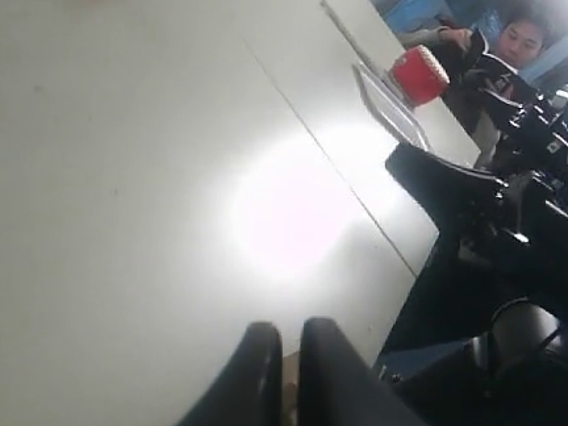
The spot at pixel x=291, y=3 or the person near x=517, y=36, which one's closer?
In the depth comparison of the person near x=517, y=36 and the spot at pixel x=291, y=3, the closer one is the spot at pixel x=291, y=3.

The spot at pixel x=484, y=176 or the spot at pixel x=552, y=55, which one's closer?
In the depth comparison of the spot at pixel x=552, y=55 and the spot at pixel x=484, y=176, the closer one is the spot at pixel x=484, y=176.

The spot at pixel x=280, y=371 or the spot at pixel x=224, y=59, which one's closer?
In the depth comparison of the spot at pixel x=224, y=59 and the spot at pixel x=280, y=371, the closer one is the spot at pixel x=280, y=371.

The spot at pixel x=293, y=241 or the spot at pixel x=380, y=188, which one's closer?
In the depth comparison of the spot at pixel x=380, y=188 and the spot at pixel x=293, y=241, the closer one is the spot at pixel x=293, y=241.

